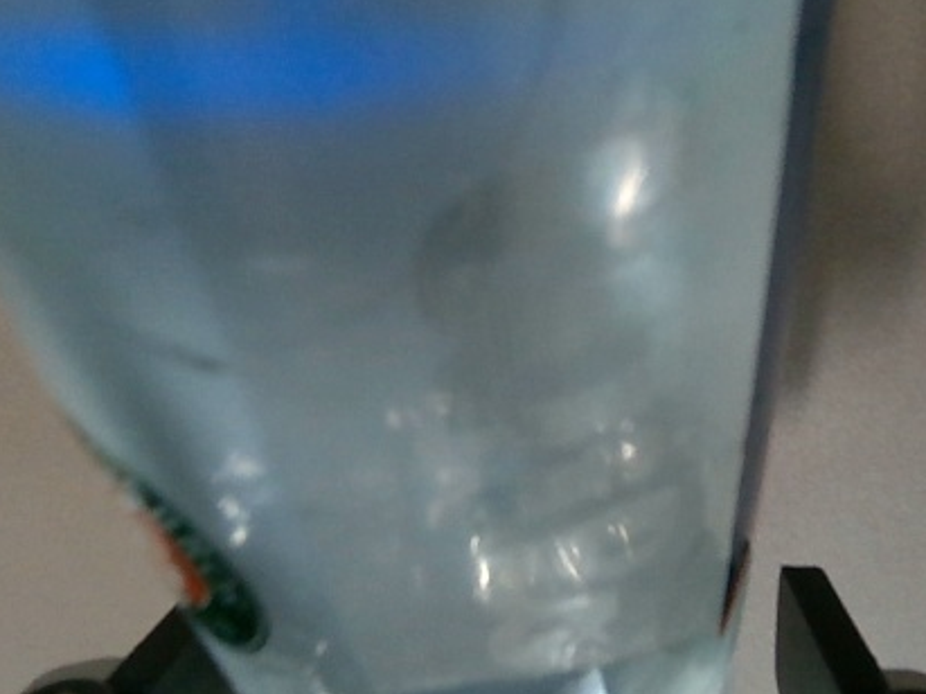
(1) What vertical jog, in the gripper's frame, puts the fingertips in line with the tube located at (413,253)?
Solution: Up 71 millimeters.
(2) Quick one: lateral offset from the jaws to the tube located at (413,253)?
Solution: Left 10 millimeters.
